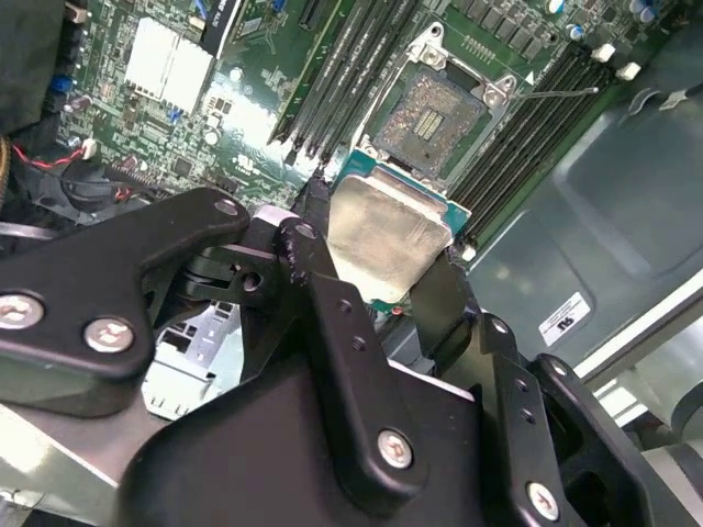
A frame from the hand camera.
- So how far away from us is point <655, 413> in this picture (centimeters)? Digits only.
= 36.4
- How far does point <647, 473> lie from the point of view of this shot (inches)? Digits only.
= 3.4
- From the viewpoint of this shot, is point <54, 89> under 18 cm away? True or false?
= false
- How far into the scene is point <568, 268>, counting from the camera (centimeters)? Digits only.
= 24.5
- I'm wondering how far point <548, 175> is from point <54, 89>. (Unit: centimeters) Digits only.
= 33.1
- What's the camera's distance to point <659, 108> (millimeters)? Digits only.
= 239
